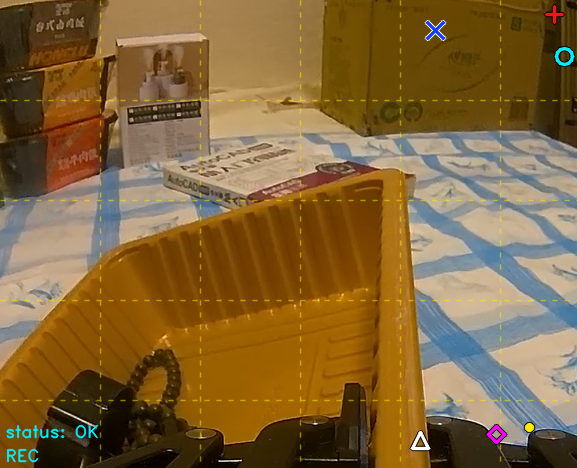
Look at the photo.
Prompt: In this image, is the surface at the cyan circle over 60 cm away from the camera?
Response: yes

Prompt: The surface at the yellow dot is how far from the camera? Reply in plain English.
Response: The surface at the yellow dot sits about 25.8 cm away.

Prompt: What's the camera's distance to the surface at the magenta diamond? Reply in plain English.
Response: The camera is 25.5 cm from the surface at the magenta diamond.

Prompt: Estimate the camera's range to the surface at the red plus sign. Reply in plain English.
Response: Estimated at 130.7 cm.

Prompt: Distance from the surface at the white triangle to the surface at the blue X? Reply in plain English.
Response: It comes to 92.7 cm.

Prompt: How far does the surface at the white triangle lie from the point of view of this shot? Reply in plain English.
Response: The surface at the white triangle sits about 9.3 cm away.

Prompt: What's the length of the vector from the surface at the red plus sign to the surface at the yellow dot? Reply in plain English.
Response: It comes to 145.8 cm.

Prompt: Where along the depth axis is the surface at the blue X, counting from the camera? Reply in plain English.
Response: That's 88.4 cm.

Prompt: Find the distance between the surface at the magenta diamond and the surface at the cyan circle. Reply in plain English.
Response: 146.9 cm or so.

